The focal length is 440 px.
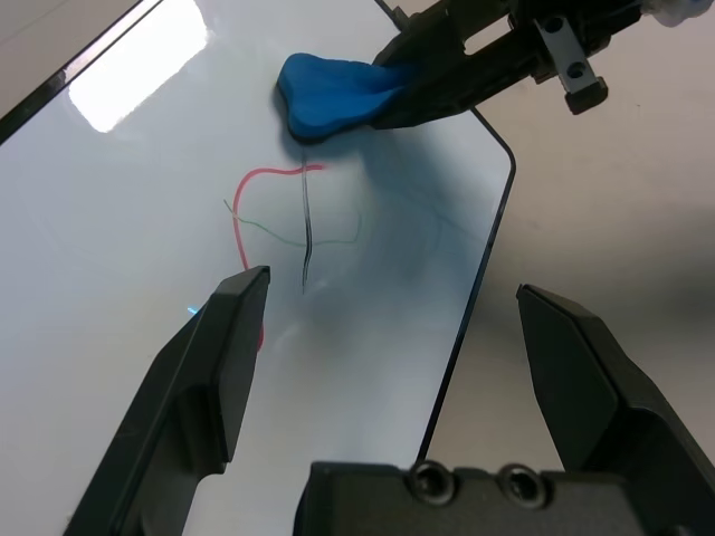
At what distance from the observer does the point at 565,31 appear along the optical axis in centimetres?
17.0

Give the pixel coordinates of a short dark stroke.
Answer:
(308, 238)

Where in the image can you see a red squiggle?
[238,240]
